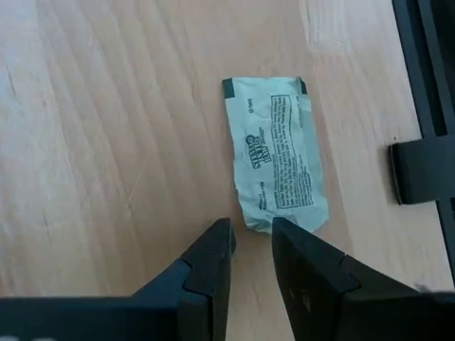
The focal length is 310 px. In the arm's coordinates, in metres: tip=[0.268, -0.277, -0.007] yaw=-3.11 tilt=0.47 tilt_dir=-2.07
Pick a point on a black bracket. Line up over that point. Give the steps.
Black bracket: at (449, 165)
Where the gripper would land: (248, 227)
Offset right in the image ~ 0.082 m
Offset up in the image ~ 0.022 m
Image right, in the arm's axes = (cos(yaw), sin(yaw)) = (cos(-3.11), sin(-3.11)) = (-1.000, -0.032)
Image up, in the arm's axes = (-sin(yaw), cos(yaw)) = (0.032, -1.000)
Move = offset right * image right + offset up * image up = 0.082 * (-1.000, -0.032) + 0.022 * (0.032, -1.000) = (-0.081, -0.025) m
Goal = tip + move = (0.268, -0.277) + (-0.081, -0.025) = (0.187, -0.302) m
Distance to move = sqrt((-0.081)**2 + (-0.025)**2) = 0.085 m
Lined up already (within 0.02 m)? 0.085 >= 0.02, so no
